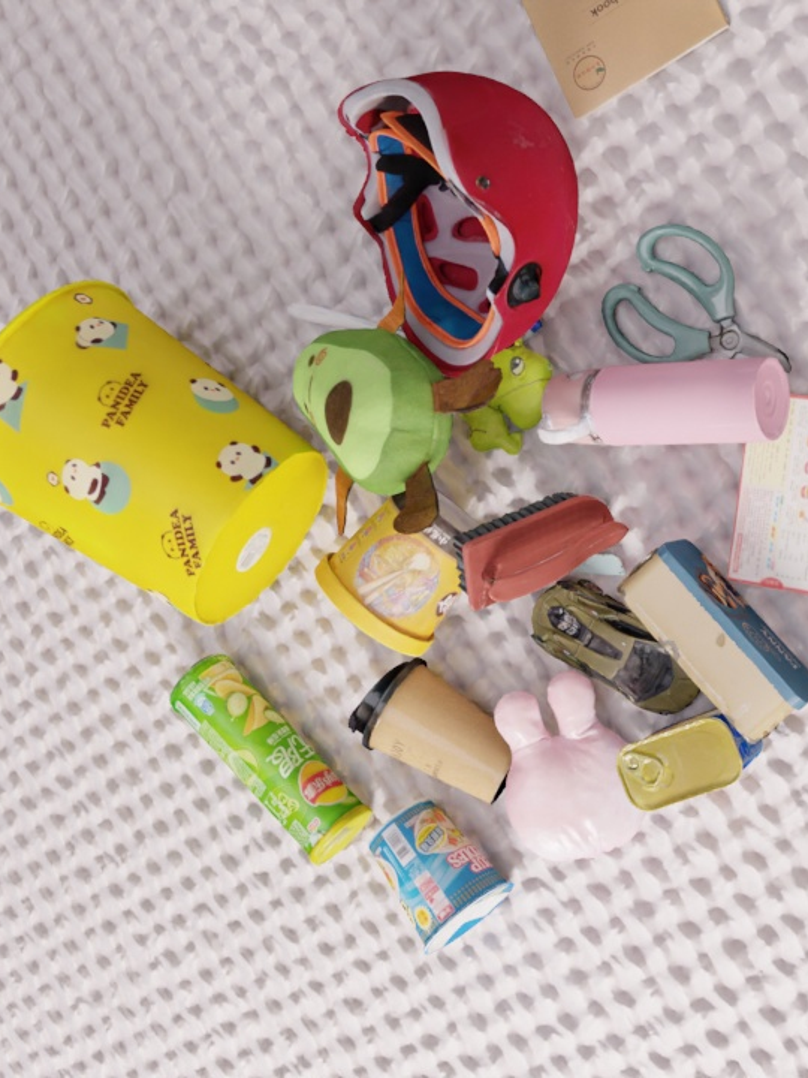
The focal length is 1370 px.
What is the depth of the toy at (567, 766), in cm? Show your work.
Edge pixels: (517, 690), (585, 859)
Actual size across the line of sight ≈ 15.3 cm
Apparent size = sqrt((585 - 517)^2 + (859 - 690)^2) = 182 px
Distance = focal length * actual size / apparent size = 1370 * 15.3 / 182 = 115.2 cm
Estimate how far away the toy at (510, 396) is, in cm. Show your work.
Edge pixels: (534, 350), (478, 452)
Actual size across the line of sight ≈ 9.9 cm
Apparent size = sqrt((534 - 478)^2 + (452 - 350)^2) = 116 px
Distance = focal length * actual size / apparent size = 1370 * 9.9 / 116 = 116.9 cm
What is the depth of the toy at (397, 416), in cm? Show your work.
Edge pixels: (403, 299), (403, 534)
Actual size across the line of sight ≈ 19.3 cm
Apparent size = 534 - 299 = 235 px
Distance = focal length * actual size / apparent size = 1370 * 19.3 / 235 = 112.5 cm
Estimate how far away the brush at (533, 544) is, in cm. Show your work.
Edge pixels: (465, 591), (623, 524)
Actual size across the line of sight ≈ 14.1 cm
Apparent size = sqrt((623 - 465)^2 + (591 - 524)^2) = 172 px
Distance = focal length * actual size / apparent size = 1370 * 14.1 / 172 = 112.3 cm
